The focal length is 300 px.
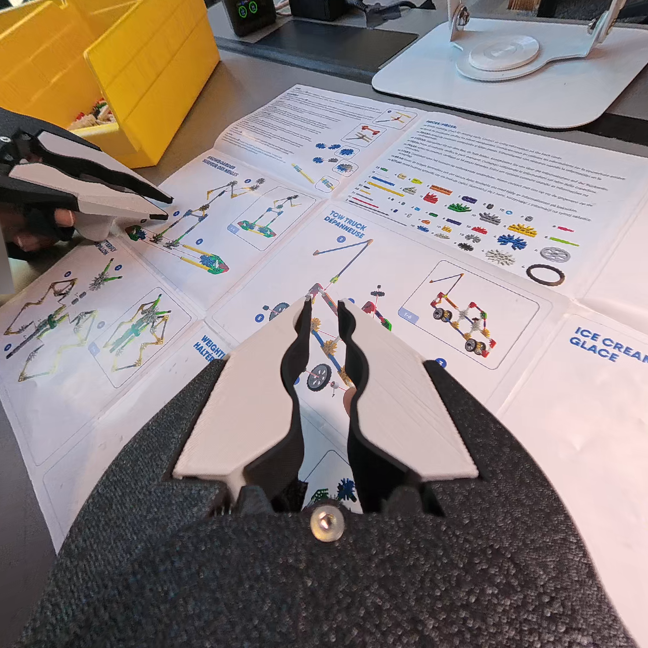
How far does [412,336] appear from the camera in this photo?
180 millimetres

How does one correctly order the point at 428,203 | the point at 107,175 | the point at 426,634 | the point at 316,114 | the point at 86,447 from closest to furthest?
the point at 426,634, the point at 86,447, the point at 428,203, the point at 107,175, the point at 316,114

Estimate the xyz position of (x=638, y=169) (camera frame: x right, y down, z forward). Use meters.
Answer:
(0.218, -0.106, 0.207)

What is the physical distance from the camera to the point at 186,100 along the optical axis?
397 mm

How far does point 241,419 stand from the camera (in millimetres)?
75

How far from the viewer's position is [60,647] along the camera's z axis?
0.125 feet

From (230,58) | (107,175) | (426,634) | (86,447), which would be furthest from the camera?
(230,58)

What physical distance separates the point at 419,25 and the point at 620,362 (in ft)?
1.543

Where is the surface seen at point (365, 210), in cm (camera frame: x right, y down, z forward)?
(3.4, -9.2, 24.3)

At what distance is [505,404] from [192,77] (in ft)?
1.718

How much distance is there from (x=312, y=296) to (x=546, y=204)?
176mm

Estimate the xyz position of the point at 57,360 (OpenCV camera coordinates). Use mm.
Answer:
(-207, 29, 231)

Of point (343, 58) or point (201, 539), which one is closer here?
point (201, 539)

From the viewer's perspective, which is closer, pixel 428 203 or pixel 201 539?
pixel 201 539

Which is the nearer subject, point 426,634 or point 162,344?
point 426,634

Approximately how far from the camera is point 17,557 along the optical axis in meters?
0.163

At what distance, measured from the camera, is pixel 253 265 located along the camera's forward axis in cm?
23.9

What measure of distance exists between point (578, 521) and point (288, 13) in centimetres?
73.7

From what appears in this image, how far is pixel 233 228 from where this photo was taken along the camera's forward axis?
0.265 meters

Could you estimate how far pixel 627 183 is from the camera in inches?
7.99

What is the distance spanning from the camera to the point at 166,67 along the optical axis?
358 millimetres

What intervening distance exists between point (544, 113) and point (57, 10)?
2.091 feet

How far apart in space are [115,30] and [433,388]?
42.4 cm
